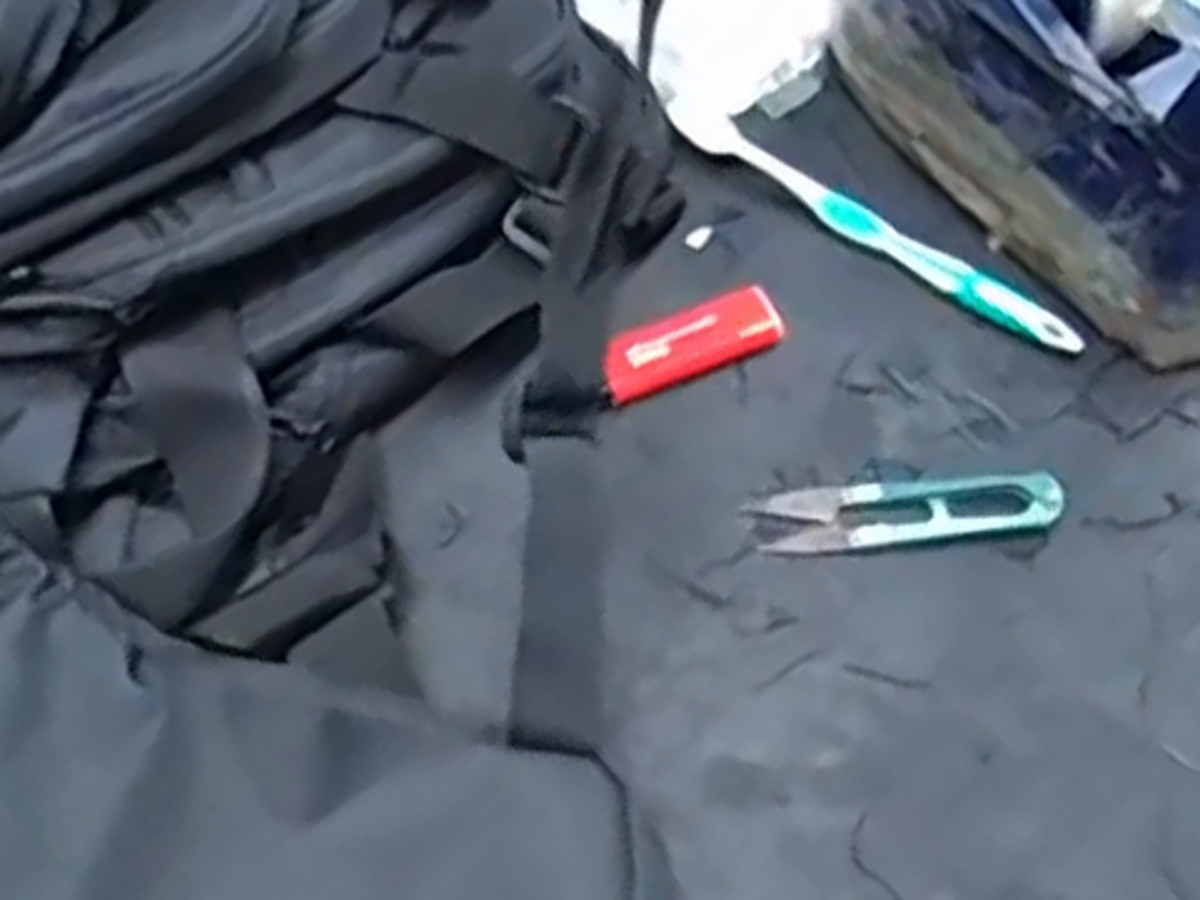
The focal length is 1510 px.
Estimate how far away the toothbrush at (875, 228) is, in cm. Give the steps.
Edge pixels: (668, 99), (1073, 354)
Real size across the line of sight: about 18.0 cm
Size in pixels = sqrt((1073 - 668)^2 + (354 - 99)^2) = 479 px
Distance = focal length * real size / size in pixels = 1510 * 18.0 / 479 = 56.7 cm
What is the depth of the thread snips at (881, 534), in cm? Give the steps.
Edge pixels: (747, 512), (1063, 486)
Real size across the line of sight: about 10.6 cm
Size in pixels = sqrt((1063 - 747)^2 + (512 - 486)^2) = 317 px
Distance = focal length * real size / size in pixels = 1510 * 10.6 / 317 = 50.5 cm
